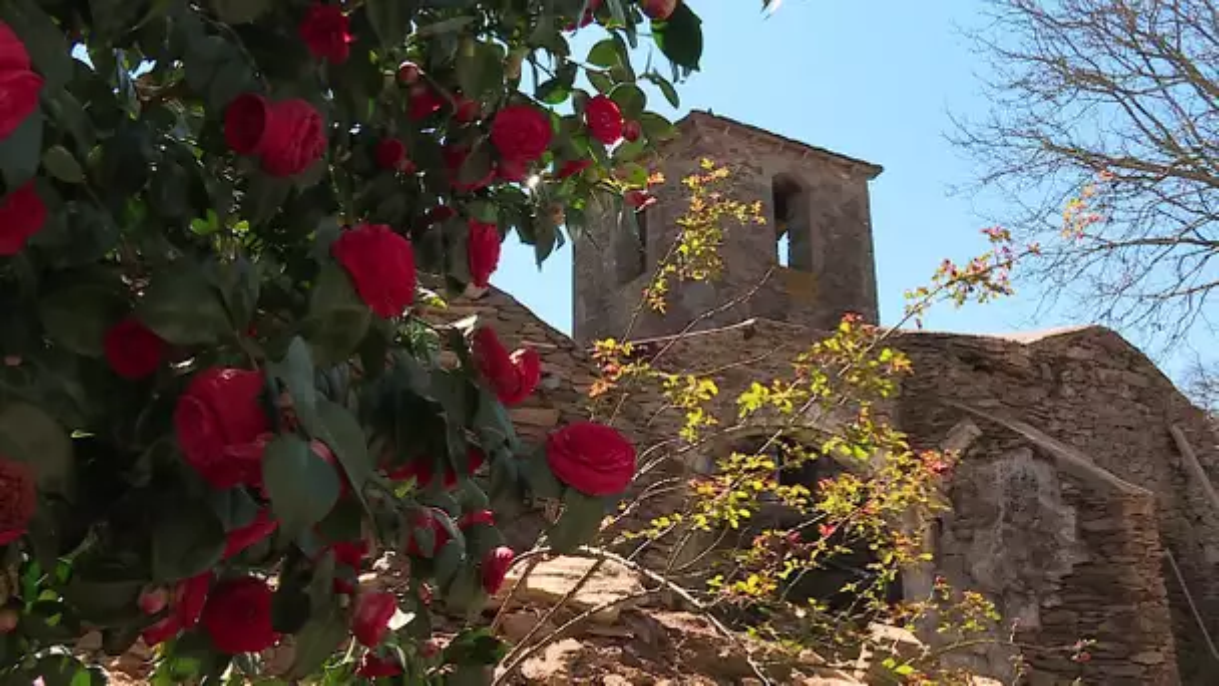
distance from camera to the point at 79,368?
Answer:
approximately 4.3 ft
What depth does the camera see the red camellia flower seen at 223,426 at?
Answer:
approximately 4.2 ft
How far is the green leaf seen at 335,315 from where the picture was taken?
Answer:
approximately 4.3 ft
